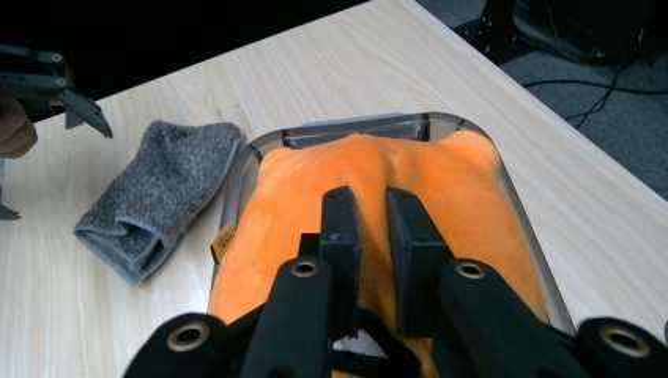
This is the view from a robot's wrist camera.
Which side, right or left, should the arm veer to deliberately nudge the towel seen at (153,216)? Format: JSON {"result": "left"}
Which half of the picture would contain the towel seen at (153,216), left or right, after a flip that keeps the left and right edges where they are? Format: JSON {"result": "left"}
